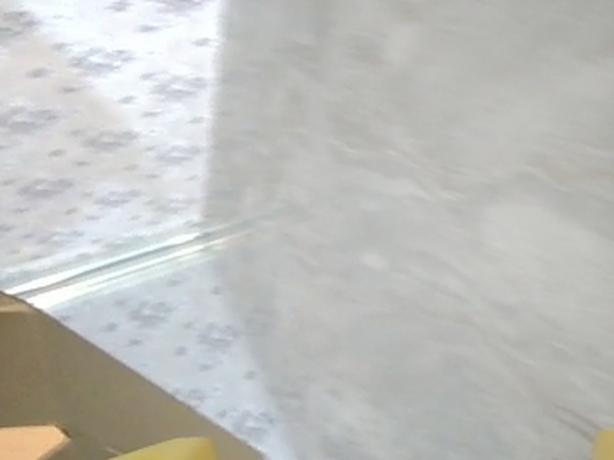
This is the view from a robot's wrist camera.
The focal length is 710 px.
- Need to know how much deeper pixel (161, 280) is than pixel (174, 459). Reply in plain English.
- 82.8cm farther.
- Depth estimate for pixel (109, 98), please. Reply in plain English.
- It's roughly 62.2cm from the lens.
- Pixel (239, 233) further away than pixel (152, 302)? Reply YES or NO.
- NO
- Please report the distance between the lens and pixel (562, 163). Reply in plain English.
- I'd estimate 25.2cm.
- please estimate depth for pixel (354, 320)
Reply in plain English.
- I'd estimate 50.9cm.
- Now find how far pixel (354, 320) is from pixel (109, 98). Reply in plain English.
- Somewhere around 29.2cm.
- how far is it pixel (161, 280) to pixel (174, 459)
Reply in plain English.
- Around 84.5cm.
